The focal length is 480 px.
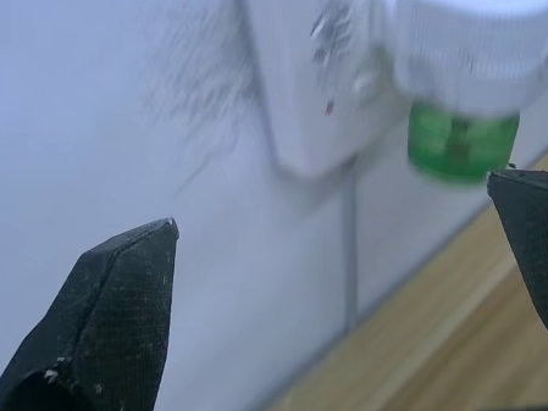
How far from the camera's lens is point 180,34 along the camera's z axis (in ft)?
0.547

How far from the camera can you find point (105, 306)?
7.2 cm

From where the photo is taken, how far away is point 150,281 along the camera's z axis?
9.0 centimetres

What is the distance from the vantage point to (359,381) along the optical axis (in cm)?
29.4

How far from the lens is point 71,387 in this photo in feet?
0.206

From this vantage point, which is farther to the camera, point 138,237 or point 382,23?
point 382,23

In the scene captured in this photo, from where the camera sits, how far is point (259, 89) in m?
0.194

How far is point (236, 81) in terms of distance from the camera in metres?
0.187

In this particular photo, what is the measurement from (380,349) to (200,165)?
0.180 m

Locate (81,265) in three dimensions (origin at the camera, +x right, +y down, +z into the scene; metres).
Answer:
(-0.032, 0.010, 0.081)

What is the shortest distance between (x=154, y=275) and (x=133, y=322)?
15 millimetres

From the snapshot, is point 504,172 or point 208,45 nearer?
point 504,172

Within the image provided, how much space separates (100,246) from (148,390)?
2.6 cm

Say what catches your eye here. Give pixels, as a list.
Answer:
- thin cable [348,246]

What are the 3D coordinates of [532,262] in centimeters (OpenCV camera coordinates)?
(4.7, 1.0, 8.5)

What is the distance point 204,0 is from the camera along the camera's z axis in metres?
0.165

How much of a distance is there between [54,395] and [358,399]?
0.836 feet

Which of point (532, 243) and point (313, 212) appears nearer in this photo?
point (532, 243)
